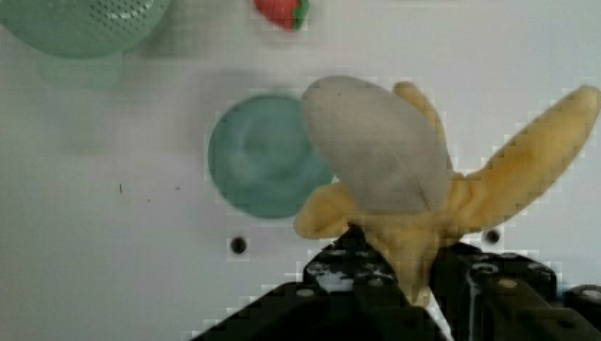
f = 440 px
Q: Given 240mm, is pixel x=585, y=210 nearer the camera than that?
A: no
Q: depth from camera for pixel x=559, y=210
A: approximately 454mm
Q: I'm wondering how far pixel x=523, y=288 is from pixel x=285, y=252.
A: approximately 349mm
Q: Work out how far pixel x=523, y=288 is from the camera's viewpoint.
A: approximately 110mm
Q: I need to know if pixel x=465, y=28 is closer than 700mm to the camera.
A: yes
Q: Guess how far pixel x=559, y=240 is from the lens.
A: approximately 451mm
